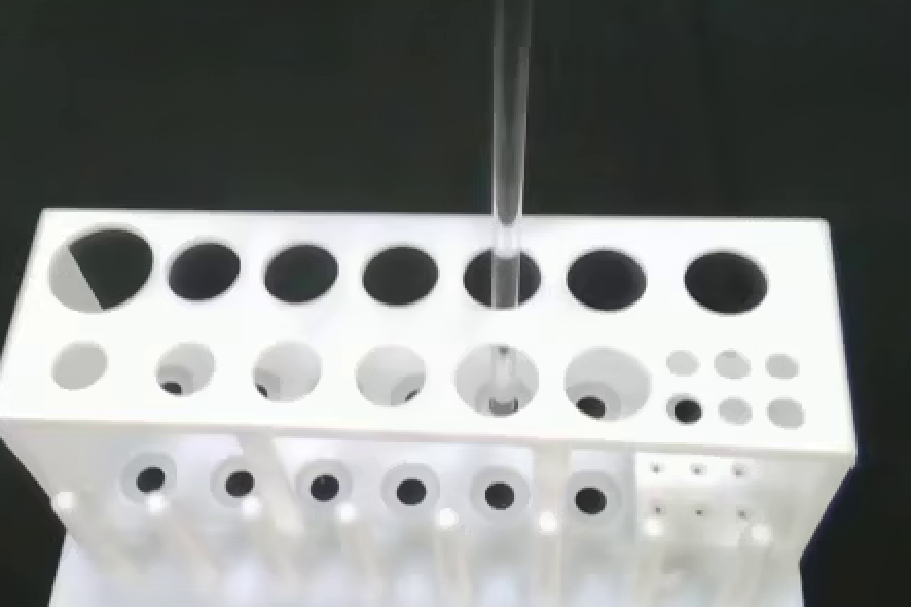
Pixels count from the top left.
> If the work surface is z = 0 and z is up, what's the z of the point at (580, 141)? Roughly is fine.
0 mm
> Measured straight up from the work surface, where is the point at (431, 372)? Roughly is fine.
90 mm
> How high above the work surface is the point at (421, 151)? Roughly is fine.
0 mm
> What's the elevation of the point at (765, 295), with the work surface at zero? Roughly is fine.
89 mm
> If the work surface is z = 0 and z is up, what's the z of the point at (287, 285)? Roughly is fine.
73 mm
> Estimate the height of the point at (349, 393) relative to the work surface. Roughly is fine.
89 mm
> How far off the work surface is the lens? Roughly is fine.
386 mm
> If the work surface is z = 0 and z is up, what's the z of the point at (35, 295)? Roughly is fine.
87 mm
